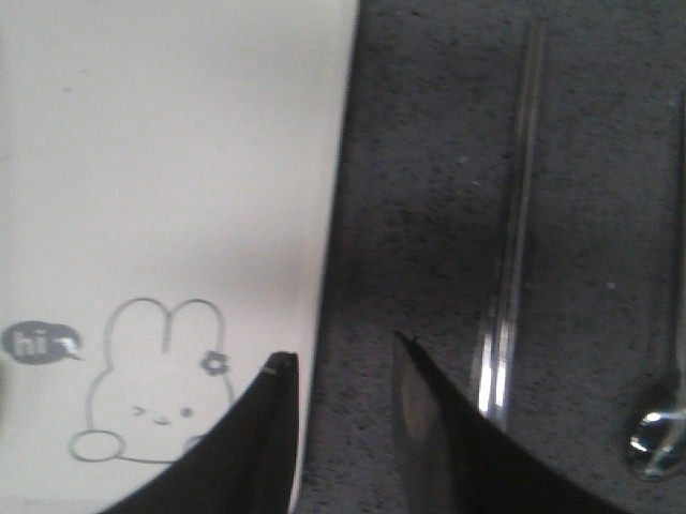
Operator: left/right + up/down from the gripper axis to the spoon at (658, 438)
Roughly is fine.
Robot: 0.14 meters to the right / 0.10 meters down
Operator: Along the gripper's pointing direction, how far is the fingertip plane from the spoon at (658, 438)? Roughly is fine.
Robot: 0.10 meters
